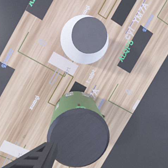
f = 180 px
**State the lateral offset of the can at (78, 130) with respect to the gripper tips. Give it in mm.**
Around 38 mm to the left.

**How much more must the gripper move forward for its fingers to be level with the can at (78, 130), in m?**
About 0.103 m.

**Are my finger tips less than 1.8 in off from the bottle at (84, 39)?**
Nope.

